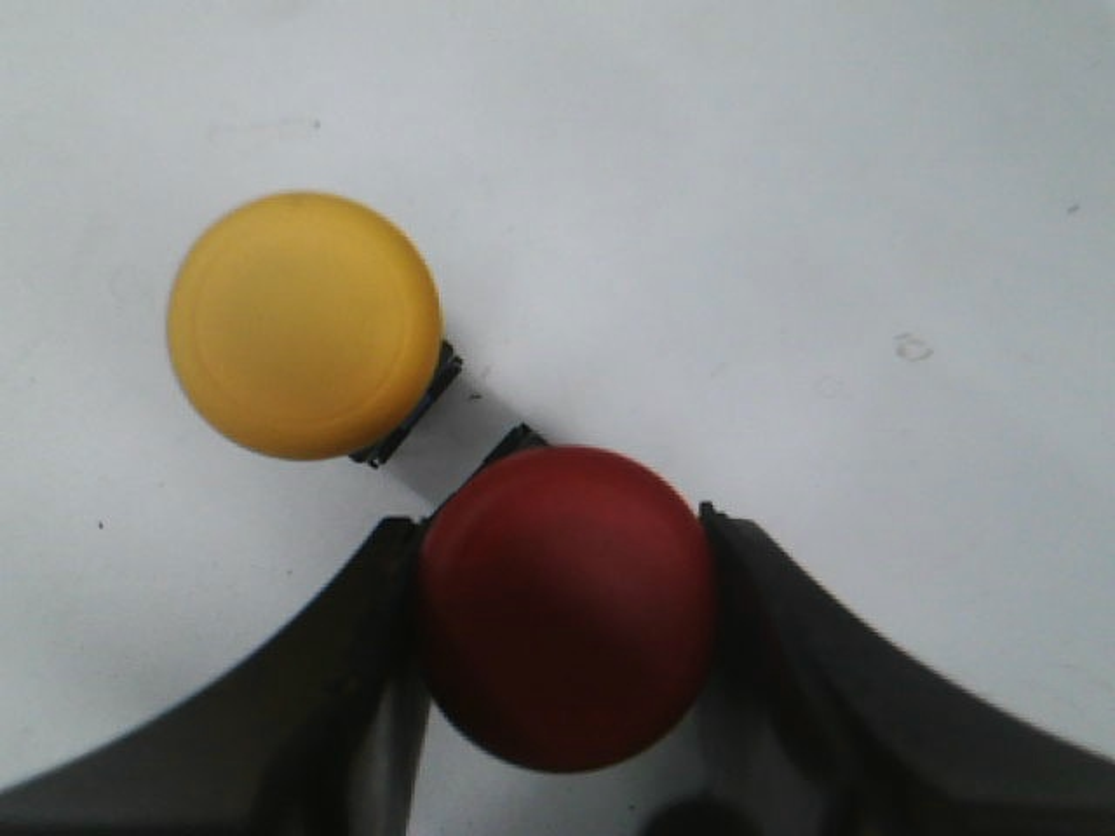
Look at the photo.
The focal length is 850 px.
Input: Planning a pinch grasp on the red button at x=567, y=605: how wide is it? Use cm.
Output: 3.8
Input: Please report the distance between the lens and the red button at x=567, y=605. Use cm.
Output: 10.5
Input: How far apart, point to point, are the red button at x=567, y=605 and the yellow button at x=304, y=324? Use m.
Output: 0.053
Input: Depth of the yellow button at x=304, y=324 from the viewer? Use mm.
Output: 120
